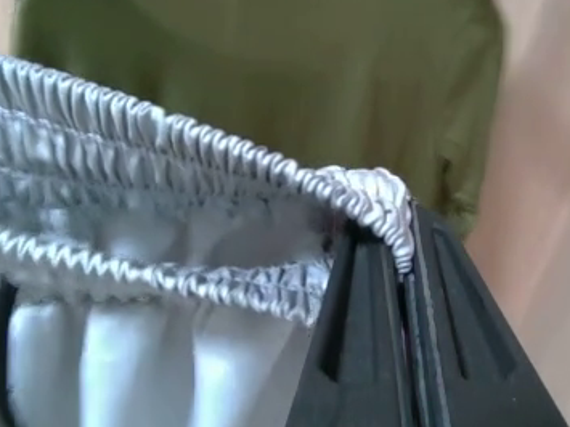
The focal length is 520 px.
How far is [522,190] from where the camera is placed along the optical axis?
0.545m

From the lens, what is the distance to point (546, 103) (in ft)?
1.641

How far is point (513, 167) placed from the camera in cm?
54.2

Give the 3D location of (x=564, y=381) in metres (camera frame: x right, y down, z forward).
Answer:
(0.348, 0.209, 0.594)

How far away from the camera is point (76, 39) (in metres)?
0.461

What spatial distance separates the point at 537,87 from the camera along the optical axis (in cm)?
50.0

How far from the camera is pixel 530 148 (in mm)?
524

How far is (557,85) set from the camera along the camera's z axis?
0.489m

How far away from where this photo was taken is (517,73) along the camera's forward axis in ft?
1.660

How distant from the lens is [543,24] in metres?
0.478
